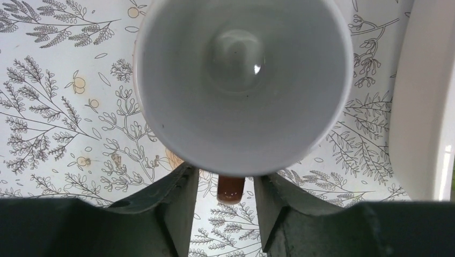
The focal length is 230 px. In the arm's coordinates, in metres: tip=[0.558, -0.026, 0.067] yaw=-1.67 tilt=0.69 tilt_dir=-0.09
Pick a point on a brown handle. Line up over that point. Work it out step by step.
Brown handle: at (230, 191)
Where the gripper would land: (226, 142)
Gap right in the image ≈ 0.004 m
Gap up in the image ≈ -0.012 m
Image right, in the arm's axes = (cos(yaw), sin(yaw)) = (cos(-1.67), sin(-1.67)) = (-0.099, -0.995)
Image up, in the arm's axes = (-sin(yaw), cos(yaw)) = (0.995, -0.099)
Move = gap right × image right + gap up × image up = 0.004 × (-0.099, -0.995) + (-0.012) × (0.995, -0.099) = (-0.012, -0.003) m
Goal = tip + move = (0.558, -0.026) + (-0.012, -0.003) = (0.546, -0.029) m
Distance to move = √((-0.012)² + (-0.003)²) = 0.012 m
Already lined up (within 0.02 m)? 0.012 < 0.02, so yes
